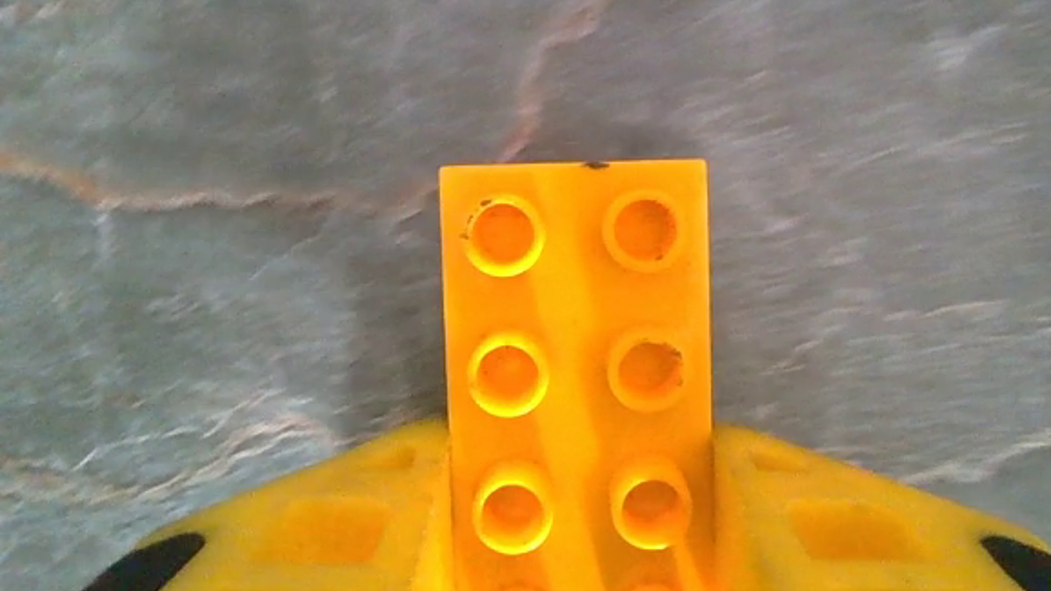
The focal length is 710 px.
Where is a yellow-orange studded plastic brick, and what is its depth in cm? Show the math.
Location: (575, 262)
Endpoints: (450, 404), (710, 397)
Size in pixels = sqrt((710 - 450)^2 + (404 - 397)^2) = 260 px
Physical size ≈ 3.1 cm
Distance from the camera = focal length * physical size / size in pixels = 710 * 3.1 / 260 = 8.5 cm
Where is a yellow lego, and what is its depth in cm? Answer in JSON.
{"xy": [579, 504], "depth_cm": 8.5}
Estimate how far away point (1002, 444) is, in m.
0.101
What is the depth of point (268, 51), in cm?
9.9
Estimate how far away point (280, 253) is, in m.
0.099
